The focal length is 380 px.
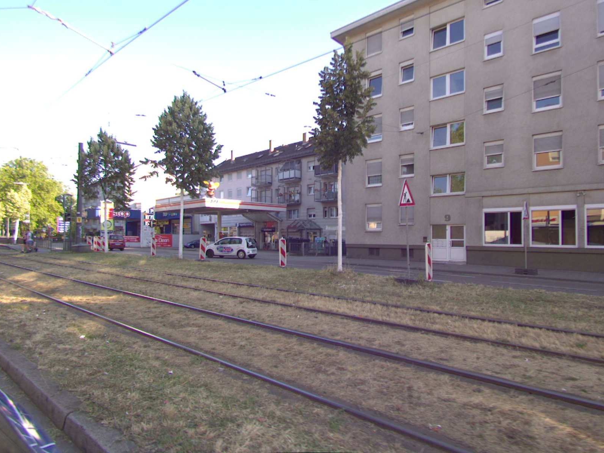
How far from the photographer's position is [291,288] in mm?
10959

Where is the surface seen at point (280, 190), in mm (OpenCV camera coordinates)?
(-2874, -4739, 51068)

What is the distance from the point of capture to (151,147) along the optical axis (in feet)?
61.3

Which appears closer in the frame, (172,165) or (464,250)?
(172,165)

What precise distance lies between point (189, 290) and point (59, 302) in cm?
306

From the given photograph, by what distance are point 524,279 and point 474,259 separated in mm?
4279

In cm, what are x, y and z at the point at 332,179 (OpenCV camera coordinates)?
(358, -541, 4466)

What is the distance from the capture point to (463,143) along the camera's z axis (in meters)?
19.5

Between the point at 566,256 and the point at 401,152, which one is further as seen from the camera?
the point at 401,152

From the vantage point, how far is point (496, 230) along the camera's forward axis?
20414 mm

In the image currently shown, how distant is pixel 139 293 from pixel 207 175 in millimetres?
11079

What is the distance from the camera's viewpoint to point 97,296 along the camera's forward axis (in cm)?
945

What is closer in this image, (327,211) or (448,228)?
(448,228)

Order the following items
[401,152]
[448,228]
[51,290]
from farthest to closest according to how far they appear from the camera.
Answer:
[401,152]
[448,228]
[51,290]

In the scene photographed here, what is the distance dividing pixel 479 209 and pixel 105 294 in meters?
16.9

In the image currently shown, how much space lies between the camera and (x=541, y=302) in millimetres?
7969

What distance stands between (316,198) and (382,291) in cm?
3689

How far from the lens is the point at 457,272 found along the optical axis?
55.1ft

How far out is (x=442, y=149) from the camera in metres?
20.3

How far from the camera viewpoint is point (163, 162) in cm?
1802

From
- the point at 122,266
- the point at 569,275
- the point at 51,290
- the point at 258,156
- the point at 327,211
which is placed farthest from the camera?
the point at 258,156

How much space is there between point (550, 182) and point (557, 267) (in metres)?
3.77

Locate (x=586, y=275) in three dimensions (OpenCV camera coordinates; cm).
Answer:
(1196, 197, 1538)
